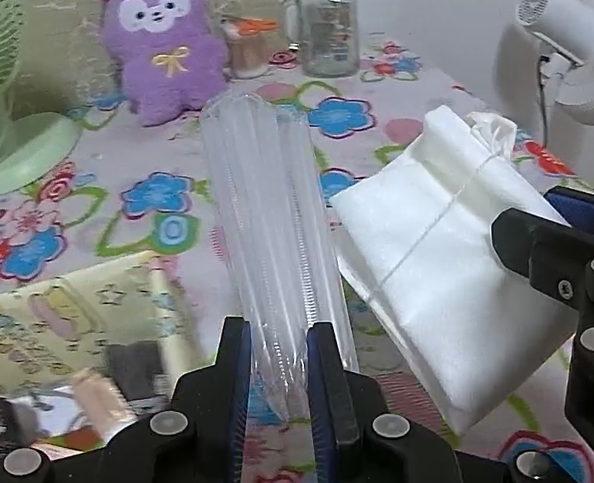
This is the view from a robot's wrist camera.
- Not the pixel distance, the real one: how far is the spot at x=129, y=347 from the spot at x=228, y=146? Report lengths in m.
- ~0.163 m.
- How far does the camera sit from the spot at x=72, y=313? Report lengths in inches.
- ~9.9 in.
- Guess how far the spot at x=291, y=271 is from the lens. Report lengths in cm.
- ~13.6 cm.
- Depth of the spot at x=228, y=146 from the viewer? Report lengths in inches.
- ~5.8 in.
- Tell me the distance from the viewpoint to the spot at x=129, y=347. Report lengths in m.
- ~0.259 m.
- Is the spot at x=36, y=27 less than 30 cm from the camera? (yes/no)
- No.
